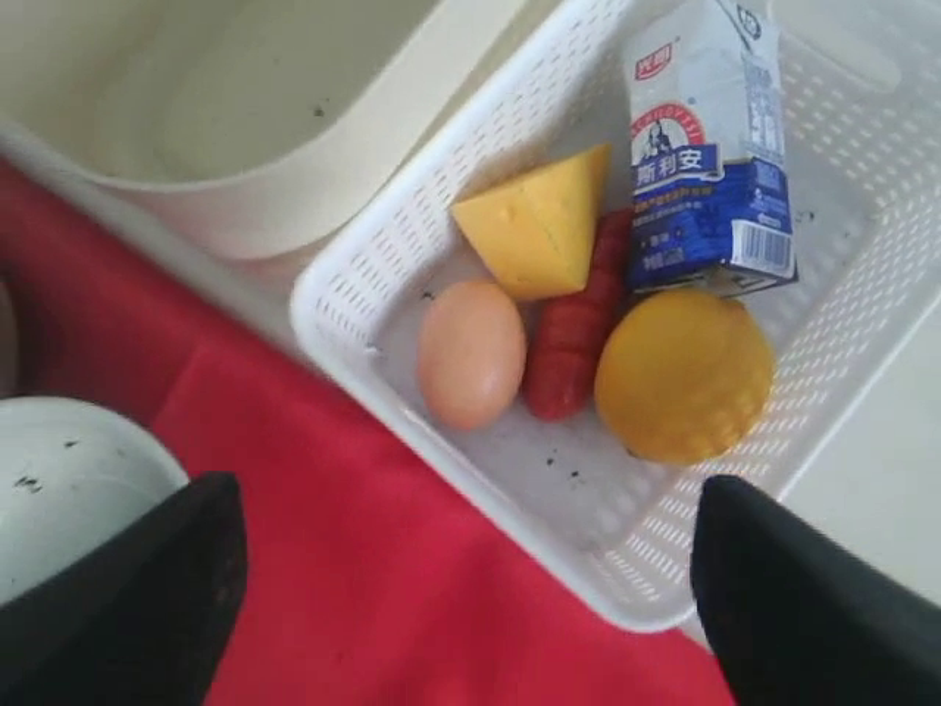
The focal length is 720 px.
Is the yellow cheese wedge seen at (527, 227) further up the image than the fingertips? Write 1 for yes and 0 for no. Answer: 1
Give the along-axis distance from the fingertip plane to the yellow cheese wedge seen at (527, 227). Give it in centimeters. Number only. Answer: 15.2
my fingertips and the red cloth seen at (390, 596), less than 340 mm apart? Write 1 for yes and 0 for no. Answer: 1
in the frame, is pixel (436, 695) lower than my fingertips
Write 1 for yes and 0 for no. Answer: 1
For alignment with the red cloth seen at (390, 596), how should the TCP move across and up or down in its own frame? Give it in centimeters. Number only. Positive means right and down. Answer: [-2.9, 11.9]
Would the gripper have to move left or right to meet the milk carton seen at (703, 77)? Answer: right
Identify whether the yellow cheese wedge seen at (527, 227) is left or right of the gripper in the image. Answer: right
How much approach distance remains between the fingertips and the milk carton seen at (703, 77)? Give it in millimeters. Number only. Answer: 164
